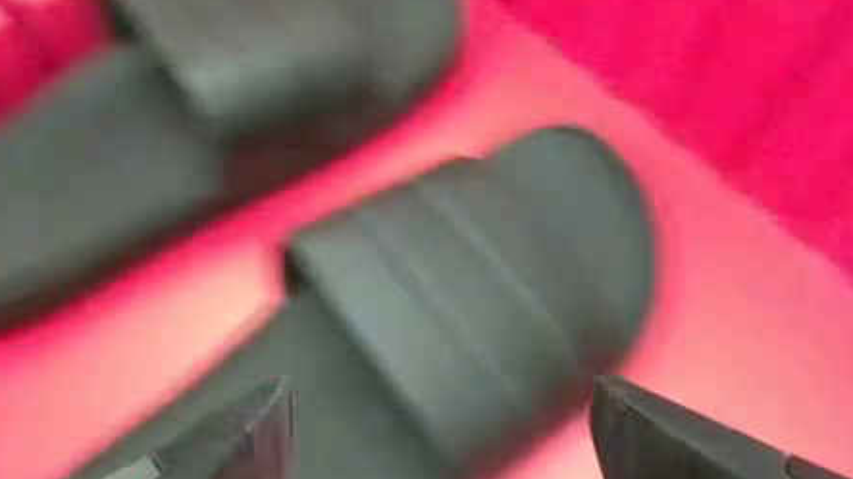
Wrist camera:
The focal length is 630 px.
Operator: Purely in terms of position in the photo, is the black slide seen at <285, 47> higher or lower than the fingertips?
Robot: higher
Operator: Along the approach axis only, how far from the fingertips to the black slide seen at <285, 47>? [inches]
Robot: around 6.2in
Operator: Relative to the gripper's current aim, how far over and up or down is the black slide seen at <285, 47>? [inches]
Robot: 1.8in to the left / 2.4in up
